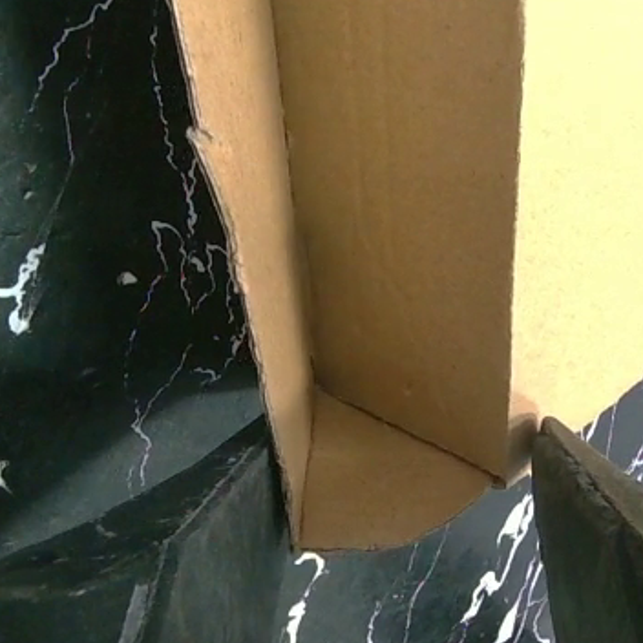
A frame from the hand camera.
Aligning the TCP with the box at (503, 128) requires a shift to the right.
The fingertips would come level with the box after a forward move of 1.8cm.
